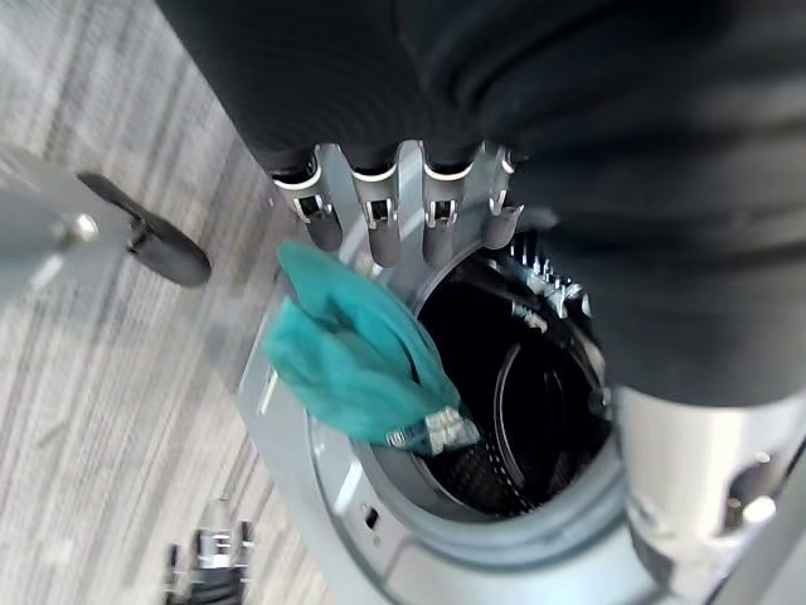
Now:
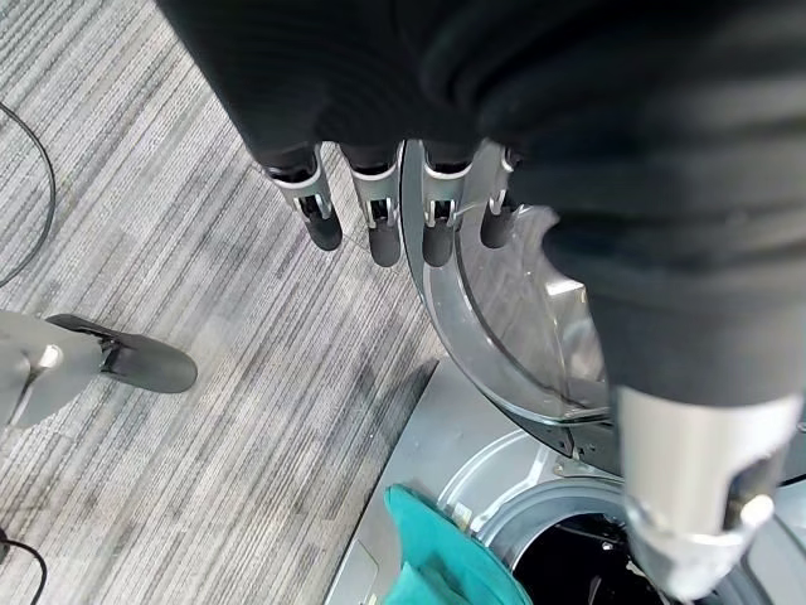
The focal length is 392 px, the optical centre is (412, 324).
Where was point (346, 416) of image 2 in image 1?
[227, 157]
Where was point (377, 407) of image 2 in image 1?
hidden
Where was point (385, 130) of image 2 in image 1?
on the gripper
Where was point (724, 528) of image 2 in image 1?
on the gripper
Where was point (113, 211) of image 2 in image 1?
out of view
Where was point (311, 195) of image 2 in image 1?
on the gripper
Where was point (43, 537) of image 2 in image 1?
out of view
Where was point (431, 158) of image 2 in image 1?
on the gripper
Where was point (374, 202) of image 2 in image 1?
on the gripper
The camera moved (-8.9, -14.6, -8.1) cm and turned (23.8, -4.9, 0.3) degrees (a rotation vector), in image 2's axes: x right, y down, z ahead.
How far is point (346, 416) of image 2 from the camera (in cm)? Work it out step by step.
Same point in image 1: (227, 157)
Lens distortion: small
With the camera's turn undone = (227, 157) rotated by (-23.8, 4.9, -0.3) degrees = (279, 332)
Parallax in y = 332 - 416 = -84 px
Pixels from centre = 332 - 324 = 8 px
Depth = (focal length * move down - pixels from centre * move ahead) / parallax = (392 * (-14.6) - 8 * (-8.1)) / (-84) = (-5723.2 - (-64.8)) / (-84) = -5658.4 / (-84) = 67.4 cm
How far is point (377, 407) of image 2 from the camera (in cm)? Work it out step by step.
Same point in image 1: hidden, so can't triangulate
Depth by eye: about 71.8 cm
